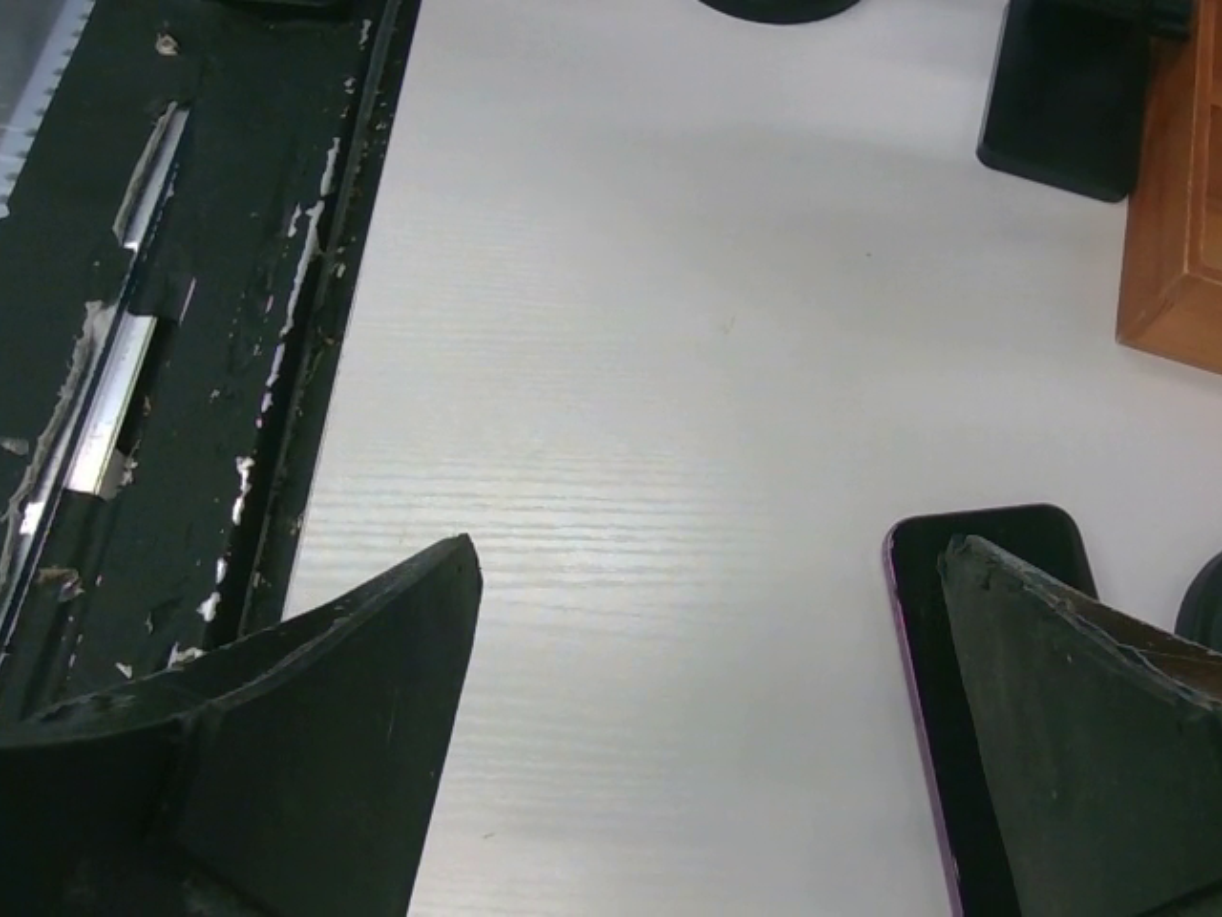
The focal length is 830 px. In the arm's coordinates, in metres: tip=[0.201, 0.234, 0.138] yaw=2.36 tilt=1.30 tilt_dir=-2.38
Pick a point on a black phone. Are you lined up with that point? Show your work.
Black phone: at (1030, 530)
Where the gripper would land, going straight down: (670, 672)
Error right in the image ≈ 0.124 m
Error up in the image ≈ 0.050 m
Image right, in the arm's axes = (cos(yaw), sin(yaw)) = (cos(2.36), sin(2.36)) = (-0.710, 0.704)
Image up, in the arm's axes = (-sin(yaw), cos(yaw)) = (-0.704, -0.710)
Move = error right · image right + error up · image up = 0.124 · (-0.710, 0.704) + 0.050 · (-0.704, -0.710) = (-0.123, 0.052) m
Goal = tip + move = (0.201, 0.234) + (-0.123, 0.052) = (0.078, 0.286) m
Length of the move = √((-0.123)² + 0.052²) = 0.134 m
Lined up (within 0.02 m)? 0.134 ≥ 0.02, so no
